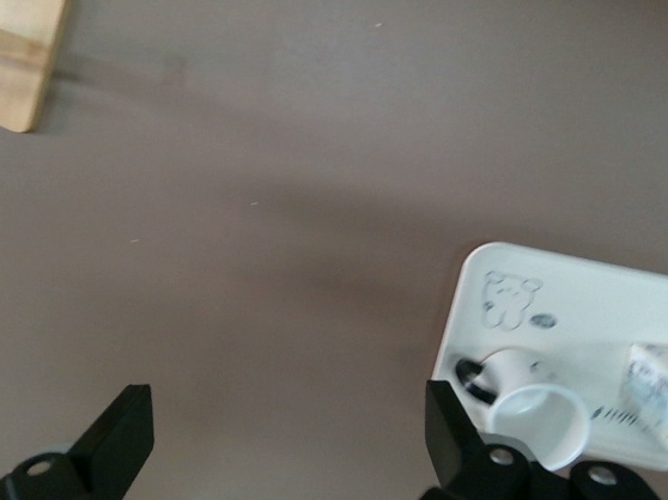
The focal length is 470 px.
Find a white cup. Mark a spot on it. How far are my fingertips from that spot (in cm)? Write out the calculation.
Where the fingertips would meet: pixel (291, 393), depth ≈ 16.4 cm
White cup: pixel (534, 409), depth ≈ 52.6 cm
Ahead = object depth - fingertip depth = 52.6 - 16.4 = 36.2 cm
Right of the fingertips ≈ 25.4 cm
Down from the fingertips ≈ 15.7 cm
Distance = sqrt(ahead^2 + right^2 + down^2) = sqrt(36.2^2 + 25.4^2 + 15.7^2) = 46.9 cm
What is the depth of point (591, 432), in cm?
52.7
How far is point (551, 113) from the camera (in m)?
0.466
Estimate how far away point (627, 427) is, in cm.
52.2
